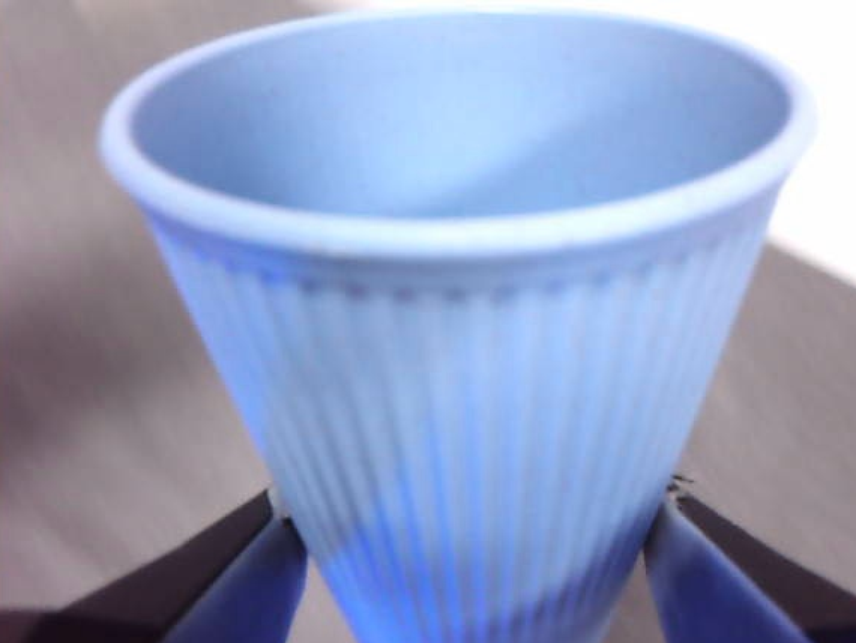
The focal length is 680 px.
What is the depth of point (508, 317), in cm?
5.6
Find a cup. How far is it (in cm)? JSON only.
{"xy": [466, 346], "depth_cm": 5.8}
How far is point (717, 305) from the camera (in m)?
0.068
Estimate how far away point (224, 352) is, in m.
0.070
